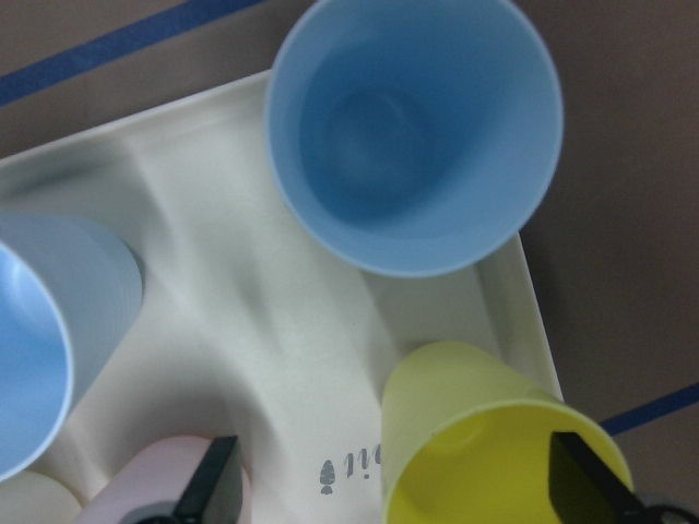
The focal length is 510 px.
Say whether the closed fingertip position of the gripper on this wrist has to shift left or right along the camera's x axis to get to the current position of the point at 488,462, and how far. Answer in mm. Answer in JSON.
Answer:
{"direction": "right", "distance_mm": 46}

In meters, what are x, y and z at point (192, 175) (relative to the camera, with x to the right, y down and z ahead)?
(-0.065, -0.036, 0.206)

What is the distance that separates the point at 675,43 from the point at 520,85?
0.411 feet

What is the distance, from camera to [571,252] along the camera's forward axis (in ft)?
0.74

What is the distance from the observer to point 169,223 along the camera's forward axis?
0.21 m

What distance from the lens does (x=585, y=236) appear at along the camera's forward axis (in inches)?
8.88

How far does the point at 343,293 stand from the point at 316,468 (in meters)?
0.08

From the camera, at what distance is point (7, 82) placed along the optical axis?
19.6 cm

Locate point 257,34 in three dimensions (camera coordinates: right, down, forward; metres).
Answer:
(-0.038, -0.091, 0.200)

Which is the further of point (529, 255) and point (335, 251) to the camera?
point (529, 255)

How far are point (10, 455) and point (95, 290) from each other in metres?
0.05

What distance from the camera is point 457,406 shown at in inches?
6.05

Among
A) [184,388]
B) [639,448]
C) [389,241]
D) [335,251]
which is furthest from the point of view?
[639,448]

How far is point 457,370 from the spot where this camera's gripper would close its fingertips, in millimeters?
40

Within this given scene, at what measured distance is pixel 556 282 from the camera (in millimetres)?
229

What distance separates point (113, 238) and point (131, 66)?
68 millimetres

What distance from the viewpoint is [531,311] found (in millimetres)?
224

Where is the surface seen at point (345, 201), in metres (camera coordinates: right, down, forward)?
(-0.003, -0.025, 0.201)

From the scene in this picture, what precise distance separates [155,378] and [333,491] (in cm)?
9.7

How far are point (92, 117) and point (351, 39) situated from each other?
114mm

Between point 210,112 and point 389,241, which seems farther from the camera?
point 210,112

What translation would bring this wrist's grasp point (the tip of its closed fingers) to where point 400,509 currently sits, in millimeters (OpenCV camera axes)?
(4, 29, 19)

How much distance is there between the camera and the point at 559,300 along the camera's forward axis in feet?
0.76

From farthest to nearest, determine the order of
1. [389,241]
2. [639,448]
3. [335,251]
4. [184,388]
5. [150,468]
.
[639,448], [184,388], [150,468], [389,241], [335,251]

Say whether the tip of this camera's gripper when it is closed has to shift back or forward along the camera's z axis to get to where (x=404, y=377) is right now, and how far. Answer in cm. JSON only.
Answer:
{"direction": "forward", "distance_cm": 4.5}

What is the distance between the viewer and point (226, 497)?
0.13 meters

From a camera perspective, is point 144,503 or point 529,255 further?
point 529,255
